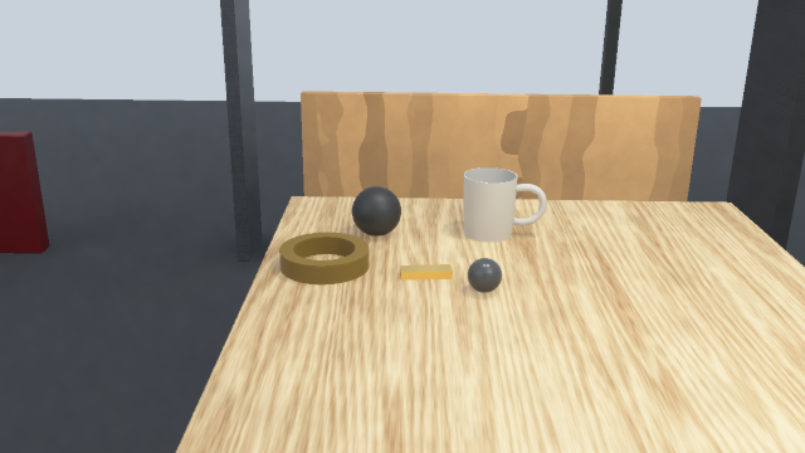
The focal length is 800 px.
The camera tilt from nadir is 69°.
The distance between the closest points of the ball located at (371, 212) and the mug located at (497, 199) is 84mm.
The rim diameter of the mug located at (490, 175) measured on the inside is 68mm.
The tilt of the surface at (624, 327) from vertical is 90°.
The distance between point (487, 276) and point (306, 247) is 244mm.
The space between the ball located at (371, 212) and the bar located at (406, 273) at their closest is 100mm.
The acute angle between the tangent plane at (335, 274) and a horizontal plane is 90°.
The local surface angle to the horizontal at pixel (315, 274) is 90°.
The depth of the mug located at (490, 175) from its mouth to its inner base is 81mm.
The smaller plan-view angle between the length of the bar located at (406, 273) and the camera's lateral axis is 5°.
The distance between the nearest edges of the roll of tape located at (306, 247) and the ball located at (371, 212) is 38mm.
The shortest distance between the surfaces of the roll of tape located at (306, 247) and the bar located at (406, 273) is 40mm.
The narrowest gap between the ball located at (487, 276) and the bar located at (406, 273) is 29mm.
